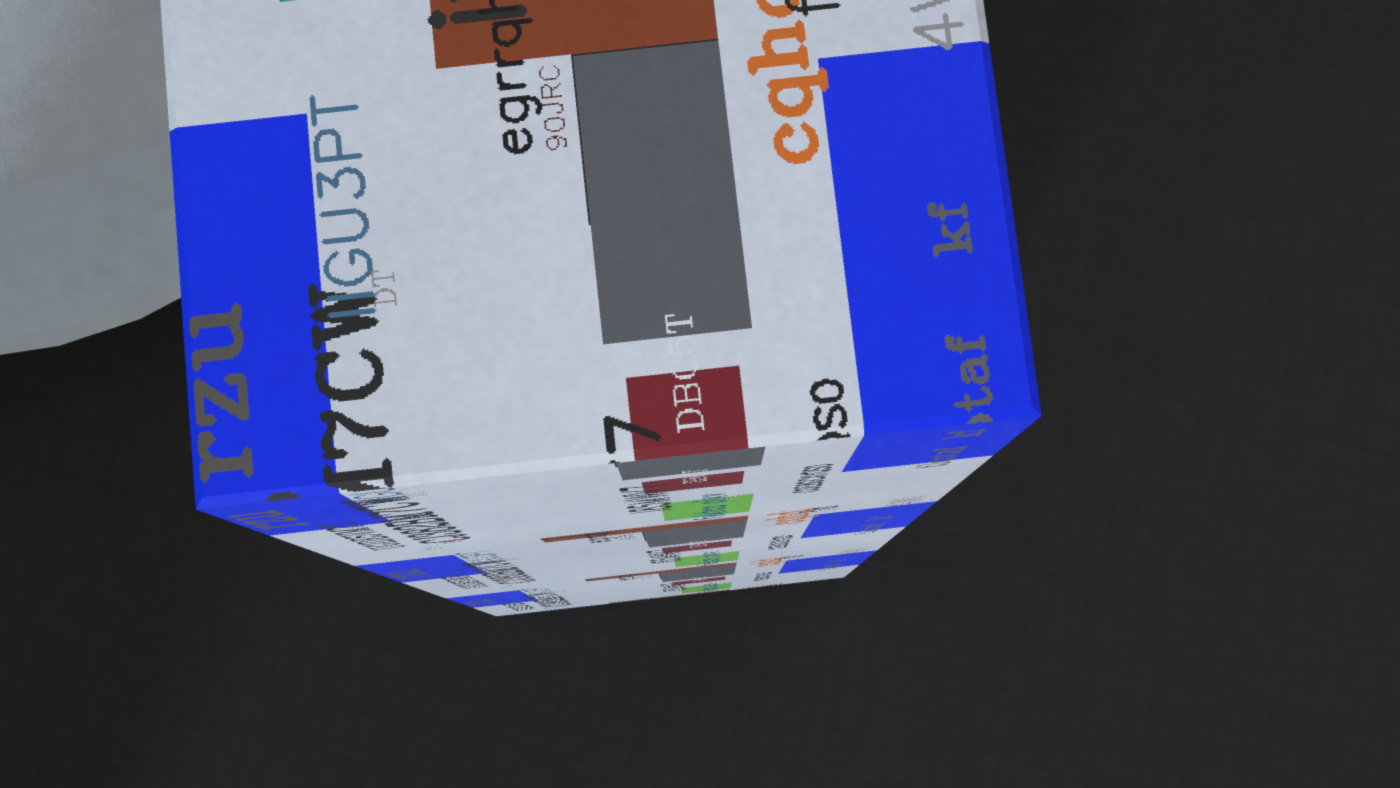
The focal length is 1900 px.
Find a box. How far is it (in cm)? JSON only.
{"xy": [592, 284], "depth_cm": 15.0}
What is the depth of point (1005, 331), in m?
0.15
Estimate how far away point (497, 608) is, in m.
0.34
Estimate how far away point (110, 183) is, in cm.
36.9
